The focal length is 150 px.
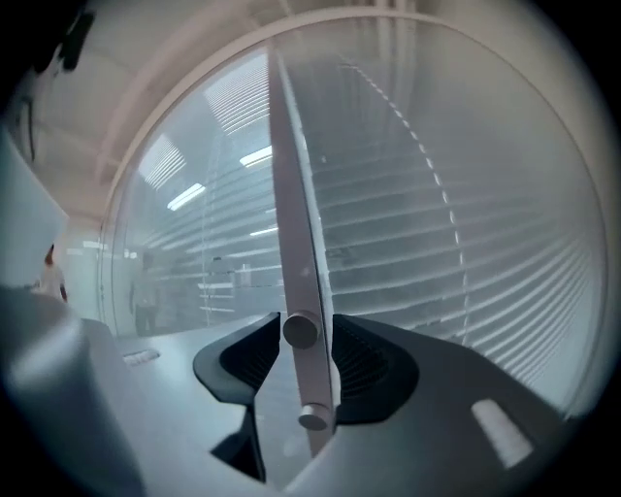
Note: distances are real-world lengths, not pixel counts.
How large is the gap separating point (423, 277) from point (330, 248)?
0.349 feet

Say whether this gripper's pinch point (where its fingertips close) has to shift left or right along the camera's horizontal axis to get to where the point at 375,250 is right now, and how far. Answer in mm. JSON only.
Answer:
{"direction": "right", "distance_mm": 75}

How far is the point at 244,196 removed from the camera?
0.688 ft

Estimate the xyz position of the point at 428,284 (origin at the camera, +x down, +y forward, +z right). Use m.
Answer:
(0.043, 0.130, 0.126)

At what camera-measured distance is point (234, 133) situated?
0.240m

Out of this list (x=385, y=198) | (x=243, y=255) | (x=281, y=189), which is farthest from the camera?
(x=243, y=255)

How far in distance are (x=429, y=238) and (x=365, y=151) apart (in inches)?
5.12

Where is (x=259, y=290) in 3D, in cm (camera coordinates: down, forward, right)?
(6.1, 18.5, -6.8)

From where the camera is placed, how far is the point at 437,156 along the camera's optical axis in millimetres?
137

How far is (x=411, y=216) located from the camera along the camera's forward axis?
5.60 inches

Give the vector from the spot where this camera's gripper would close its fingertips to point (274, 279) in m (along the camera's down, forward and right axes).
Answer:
(-0.010, 0.075, -0.039)

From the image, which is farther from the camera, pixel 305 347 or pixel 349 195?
pixel 349 195

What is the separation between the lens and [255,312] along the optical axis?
185 mm

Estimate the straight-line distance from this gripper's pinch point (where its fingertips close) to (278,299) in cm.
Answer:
7.9

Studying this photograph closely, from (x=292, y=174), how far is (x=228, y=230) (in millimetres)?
153

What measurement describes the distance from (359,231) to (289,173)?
93mm

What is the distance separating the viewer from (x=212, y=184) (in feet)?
0.774

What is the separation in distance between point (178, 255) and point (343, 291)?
1.061 feet

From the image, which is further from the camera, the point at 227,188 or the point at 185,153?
the point at 185,153

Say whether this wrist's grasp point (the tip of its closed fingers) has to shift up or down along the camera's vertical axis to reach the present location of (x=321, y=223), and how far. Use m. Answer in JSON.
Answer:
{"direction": "up", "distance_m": 0.077}

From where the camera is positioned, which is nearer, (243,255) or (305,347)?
(305,347)

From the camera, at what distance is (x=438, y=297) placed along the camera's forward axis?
0.125 m

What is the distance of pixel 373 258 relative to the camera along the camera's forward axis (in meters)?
0.148

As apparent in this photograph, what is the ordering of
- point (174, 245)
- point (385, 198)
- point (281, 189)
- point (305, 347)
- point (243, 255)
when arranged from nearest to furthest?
point (305, 347) → point (281, 189) → point (385, 198) → point (243, 255) → point (174, 245)

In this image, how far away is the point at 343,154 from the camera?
0.558 ft

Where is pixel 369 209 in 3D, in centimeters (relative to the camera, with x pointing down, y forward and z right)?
(-4.0, 15.6, 6.6)

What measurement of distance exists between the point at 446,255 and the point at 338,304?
133mm
